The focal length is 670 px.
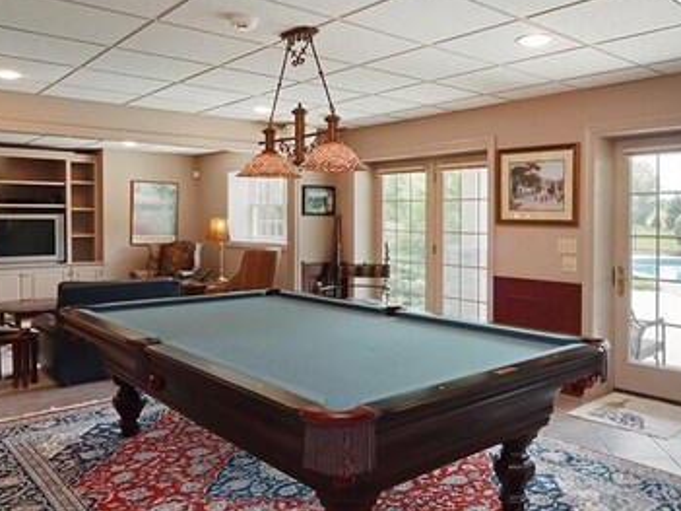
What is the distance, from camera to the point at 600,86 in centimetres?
477

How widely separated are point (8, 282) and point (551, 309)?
7.05 m

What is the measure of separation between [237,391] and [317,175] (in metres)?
5.20

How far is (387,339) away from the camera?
10.4 feet

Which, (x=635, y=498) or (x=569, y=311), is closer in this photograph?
(x=635, y=498)

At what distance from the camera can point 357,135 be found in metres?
7.12

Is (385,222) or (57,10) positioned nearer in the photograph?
(57,10)

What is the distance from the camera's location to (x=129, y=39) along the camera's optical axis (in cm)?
395

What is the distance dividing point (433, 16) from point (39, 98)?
3.70 meters

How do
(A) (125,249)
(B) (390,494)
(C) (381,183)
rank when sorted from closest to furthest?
(B) (390,494), (C) (381,183), (A) (125,249)

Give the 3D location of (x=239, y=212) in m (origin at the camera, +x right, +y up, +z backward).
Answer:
(-1.35, 0.57, -9.55)

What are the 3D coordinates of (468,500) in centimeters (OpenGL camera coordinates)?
(62, -118, -308)

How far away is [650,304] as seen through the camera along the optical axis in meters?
4.83

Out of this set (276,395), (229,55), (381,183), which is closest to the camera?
(276,395)

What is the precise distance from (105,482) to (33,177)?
23.9ft

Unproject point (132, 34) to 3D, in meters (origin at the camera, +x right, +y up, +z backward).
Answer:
(-1.08, 1.17, -3.83)

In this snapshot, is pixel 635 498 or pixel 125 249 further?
pixel 125 249

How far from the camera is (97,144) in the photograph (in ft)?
30.1

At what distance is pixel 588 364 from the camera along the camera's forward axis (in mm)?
2697

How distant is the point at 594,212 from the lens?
4877mm

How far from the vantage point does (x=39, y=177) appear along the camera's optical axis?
9.83 m

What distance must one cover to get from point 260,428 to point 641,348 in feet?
12.1

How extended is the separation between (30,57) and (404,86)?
2402mm
